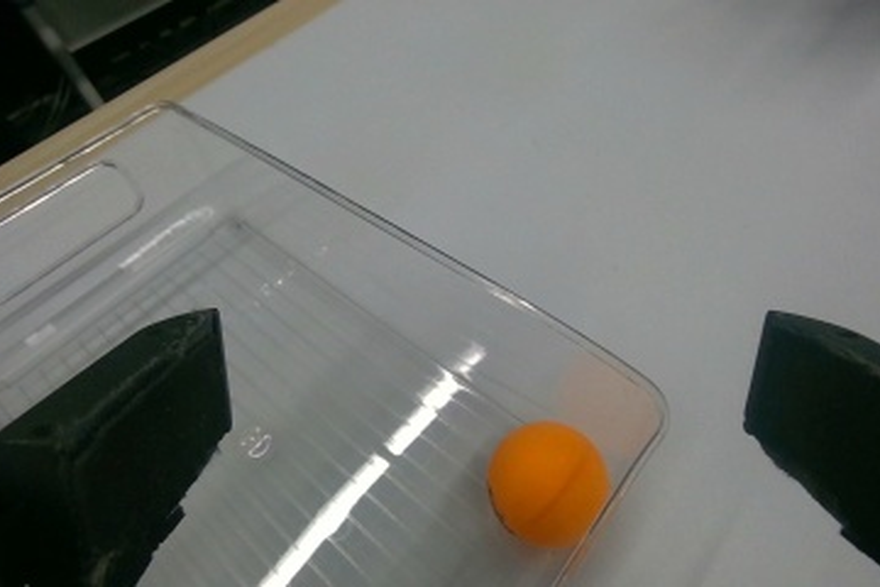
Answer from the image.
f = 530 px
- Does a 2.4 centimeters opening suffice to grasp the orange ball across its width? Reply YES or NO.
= NO
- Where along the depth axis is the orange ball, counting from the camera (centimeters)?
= 16.2
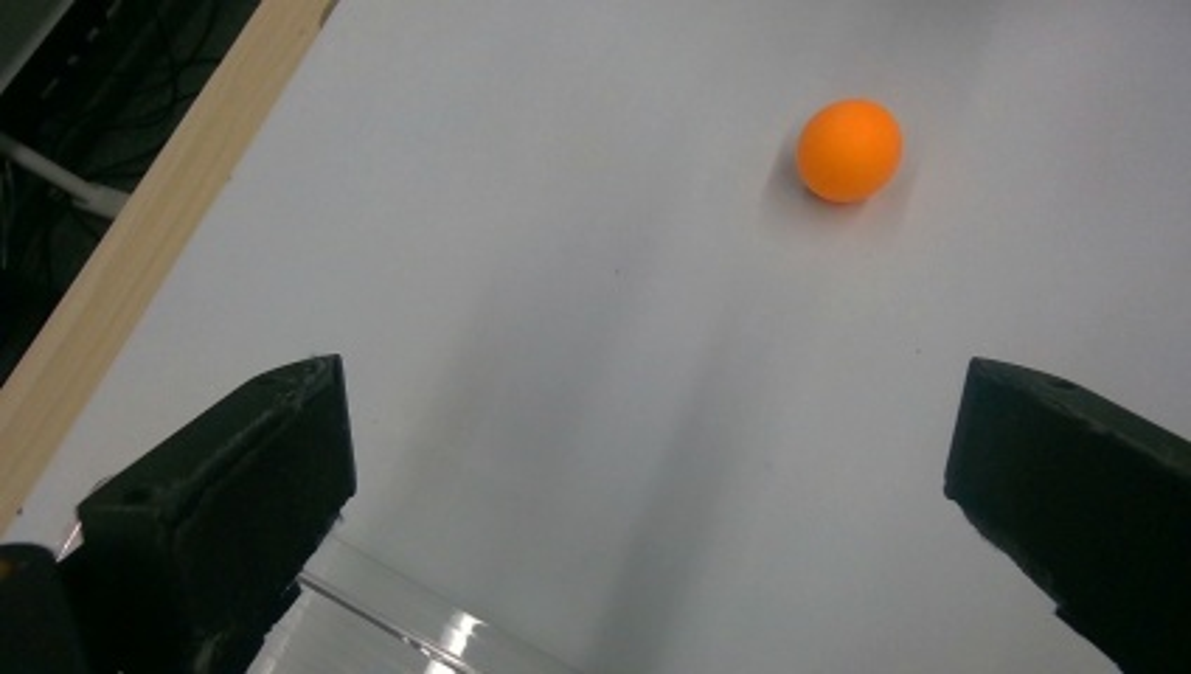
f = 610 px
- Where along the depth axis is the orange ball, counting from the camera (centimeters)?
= 23.3
